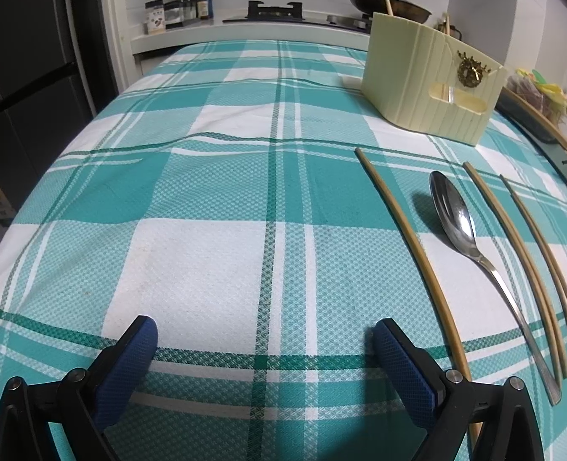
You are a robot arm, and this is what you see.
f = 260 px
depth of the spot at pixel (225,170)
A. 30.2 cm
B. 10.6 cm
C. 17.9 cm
C.
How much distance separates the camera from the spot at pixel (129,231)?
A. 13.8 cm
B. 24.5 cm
A.
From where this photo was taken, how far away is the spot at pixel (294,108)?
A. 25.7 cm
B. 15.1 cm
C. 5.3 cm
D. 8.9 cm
A.
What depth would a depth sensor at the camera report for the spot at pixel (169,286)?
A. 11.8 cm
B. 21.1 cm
A.
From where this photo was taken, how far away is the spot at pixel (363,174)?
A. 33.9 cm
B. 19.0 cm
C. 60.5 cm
B.
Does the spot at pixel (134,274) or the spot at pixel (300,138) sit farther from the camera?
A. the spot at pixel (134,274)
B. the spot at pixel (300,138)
B.
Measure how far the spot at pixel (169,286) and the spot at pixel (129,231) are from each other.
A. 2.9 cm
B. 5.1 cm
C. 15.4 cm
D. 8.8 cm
B.
